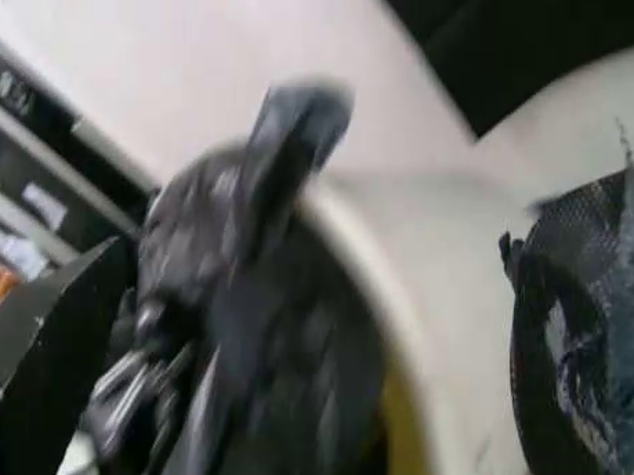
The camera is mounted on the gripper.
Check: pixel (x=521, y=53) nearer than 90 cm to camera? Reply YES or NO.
YES
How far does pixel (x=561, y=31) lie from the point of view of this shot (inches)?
16.5
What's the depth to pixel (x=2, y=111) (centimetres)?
113.5
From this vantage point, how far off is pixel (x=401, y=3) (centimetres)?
43.1
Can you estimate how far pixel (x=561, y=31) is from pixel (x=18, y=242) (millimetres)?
1270
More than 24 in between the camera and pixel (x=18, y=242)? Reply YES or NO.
YES
